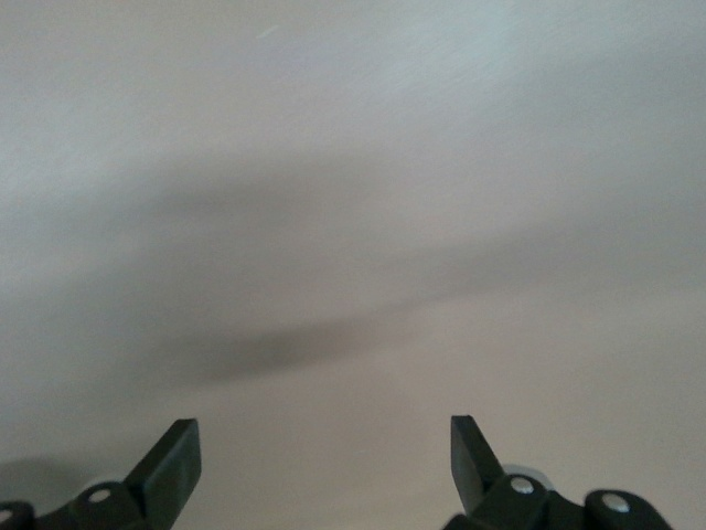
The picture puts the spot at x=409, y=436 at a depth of 12 inches.
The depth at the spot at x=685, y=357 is 12 inches.
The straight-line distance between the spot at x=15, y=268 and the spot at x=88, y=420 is 4 inches.
